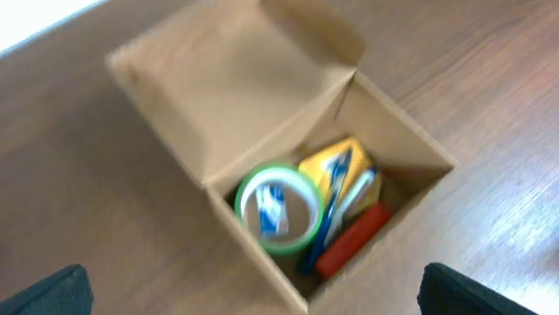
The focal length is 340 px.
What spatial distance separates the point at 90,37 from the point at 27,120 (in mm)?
148

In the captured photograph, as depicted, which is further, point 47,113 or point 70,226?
point 47,113

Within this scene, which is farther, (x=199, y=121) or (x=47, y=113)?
(x=47, y=113)

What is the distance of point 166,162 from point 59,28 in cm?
27.7

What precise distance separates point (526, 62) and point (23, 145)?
687 mm

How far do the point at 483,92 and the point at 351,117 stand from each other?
8.19 inches

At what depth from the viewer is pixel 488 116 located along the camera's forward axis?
46.0 cm

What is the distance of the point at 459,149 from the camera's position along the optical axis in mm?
438

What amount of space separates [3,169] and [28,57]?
169mm

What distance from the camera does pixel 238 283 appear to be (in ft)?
1.179

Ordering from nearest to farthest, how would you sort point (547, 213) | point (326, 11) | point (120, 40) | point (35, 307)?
1. point (35, 307)
2. point (326, 11)
3. point (547, 213)
4. point (120, 40)

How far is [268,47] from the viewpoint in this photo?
352 mm

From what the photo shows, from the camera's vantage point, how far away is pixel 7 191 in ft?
1.246

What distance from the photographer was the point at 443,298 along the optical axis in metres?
0.086

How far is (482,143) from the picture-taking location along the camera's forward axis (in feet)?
1.454

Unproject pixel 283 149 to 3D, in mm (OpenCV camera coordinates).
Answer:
(3, -8, 372)

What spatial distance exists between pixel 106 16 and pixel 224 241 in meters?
0.380

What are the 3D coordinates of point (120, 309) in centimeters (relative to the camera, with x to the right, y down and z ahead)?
(-16.7, 15.9, 34.1)

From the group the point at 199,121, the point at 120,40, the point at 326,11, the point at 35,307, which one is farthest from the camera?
the point at 120,40

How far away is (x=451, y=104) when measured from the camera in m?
0.462

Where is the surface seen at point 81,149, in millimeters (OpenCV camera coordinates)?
(-247, -10, 406)

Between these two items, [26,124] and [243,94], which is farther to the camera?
[26,124]

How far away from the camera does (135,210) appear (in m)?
0.382
